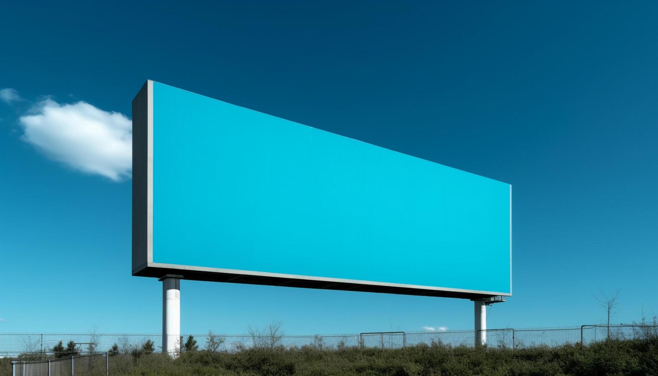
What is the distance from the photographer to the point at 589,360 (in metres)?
19.0

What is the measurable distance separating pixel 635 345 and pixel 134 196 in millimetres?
22631

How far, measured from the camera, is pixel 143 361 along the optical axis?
23.3m

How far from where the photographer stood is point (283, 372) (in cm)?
2347

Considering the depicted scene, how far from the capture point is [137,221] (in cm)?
2481

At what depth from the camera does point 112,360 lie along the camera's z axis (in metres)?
23.2

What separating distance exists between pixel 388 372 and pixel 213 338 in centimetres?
893

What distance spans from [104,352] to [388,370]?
484 inches

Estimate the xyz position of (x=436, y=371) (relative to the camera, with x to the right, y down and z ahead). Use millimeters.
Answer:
(4448, 7645, 21828)

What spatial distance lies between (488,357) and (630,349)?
5.51 meters

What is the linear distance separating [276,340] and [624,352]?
1582 cm

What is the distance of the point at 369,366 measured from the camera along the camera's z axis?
23.6 m

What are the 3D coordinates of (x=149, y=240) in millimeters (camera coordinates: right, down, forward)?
(-7749, 2265, 22719)

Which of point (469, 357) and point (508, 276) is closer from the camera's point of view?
point (469, 357)

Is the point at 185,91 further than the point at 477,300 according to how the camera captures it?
No

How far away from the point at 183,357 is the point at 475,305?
2244 cm

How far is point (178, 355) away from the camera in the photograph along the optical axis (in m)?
23.9

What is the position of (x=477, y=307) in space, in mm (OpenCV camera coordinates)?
(10722, 8625, 38031)

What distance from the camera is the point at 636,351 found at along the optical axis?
1892cm

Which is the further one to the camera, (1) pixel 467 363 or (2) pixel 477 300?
(2) pixel 477 300

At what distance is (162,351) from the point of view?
2403 cm
